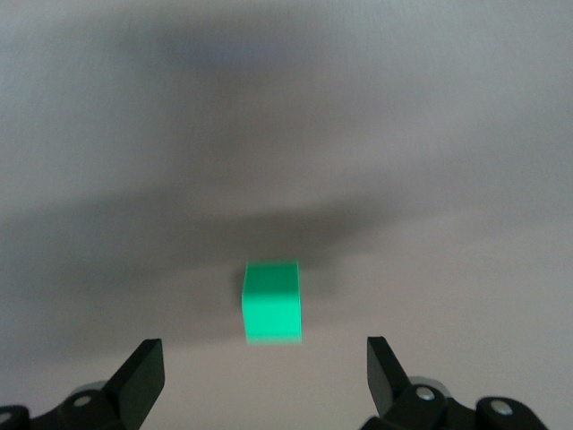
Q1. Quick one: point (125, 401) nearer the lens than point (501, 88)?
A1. yep

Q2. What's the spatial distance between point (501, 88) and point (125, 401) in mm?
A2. around 222 mm

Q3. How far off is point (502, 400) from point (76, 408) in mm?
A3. around 121 mm

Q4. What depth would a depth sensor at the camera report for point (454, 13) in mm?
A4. around 165 mm

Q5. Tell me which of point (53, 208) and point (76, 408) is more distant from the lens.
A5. point (53, 208)

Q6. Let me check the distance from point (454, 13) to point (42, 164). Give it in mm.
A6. around 238 mm

